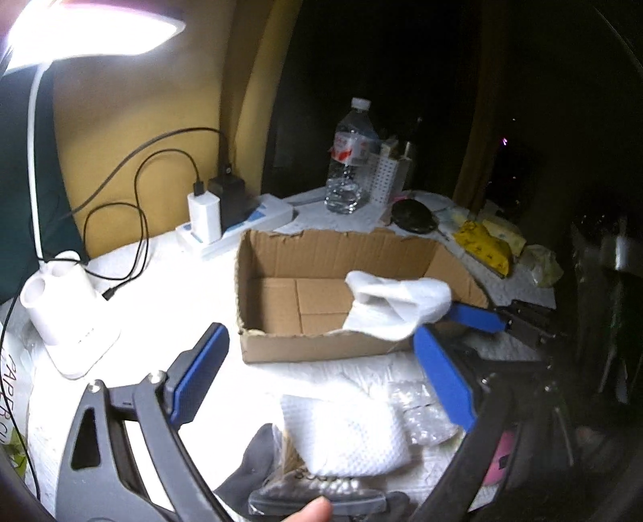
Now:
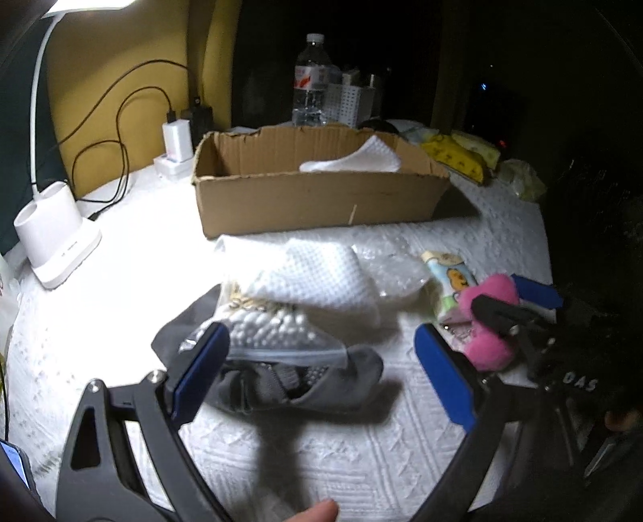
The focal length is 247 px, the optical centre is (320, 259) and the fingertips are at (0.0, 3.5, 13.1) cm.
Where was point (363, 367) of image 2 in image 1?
[395, 504]
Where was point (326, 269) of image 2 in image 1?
[374, 434]
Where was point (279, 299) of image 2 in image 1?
[341, 476]
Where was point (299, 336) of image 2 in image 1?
[352, 494]
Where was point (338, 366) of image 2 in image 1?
[379, 509]
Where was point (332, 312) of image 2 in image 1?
[379, 475]
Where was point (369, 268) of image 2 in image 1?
[408, 423]
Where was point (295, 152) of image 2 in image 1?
[336, 256]
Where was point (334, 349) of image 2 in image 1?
[377, 498]
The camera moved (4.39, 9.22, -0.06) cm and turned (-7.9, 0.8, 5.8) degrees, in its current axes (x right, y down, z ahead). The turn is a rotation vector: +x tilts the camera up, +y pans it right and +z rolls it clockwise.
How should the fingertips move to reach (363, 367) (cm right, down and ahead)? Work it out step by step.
In image 1: (395, 504)
Lens distortion: too large to triangulate
Depth by eye ≈ 12.5 cm
Right of the camera ≈ 2.4 cm
Down from the camera ≈ 5.9 cm
From the fingertips = (right, down, depth) - fingertips = (2.4, 5.9, 12.5) - (0.0, 3.5, 13.1) = (2.4, 2.4, -0.6) cm
Between the fingers? no
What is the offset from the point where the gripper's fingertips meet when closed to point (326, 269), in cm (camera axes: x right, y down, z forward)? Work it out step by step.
In image 1: (374, 434)
Lens distortion: too large to triangulate
Depth by eye ≈ 15.3 cm
Right of the camera = (x - centre x) · depth / focal length = (326 - 320) · 15.3 / 247 = 0.4 cm
Down from the camera = (y - centre y) · depth / focal length = (269 - 259) · 15.3 / 247 = 0.6 cm
From the fingertips = (right, down, depth) - fingertips = (0.4, 0.6, 15.3) - (0.0, 3.5, 13.1) = (0.4, -2.9, 2.2) cm
Between the fingers? no
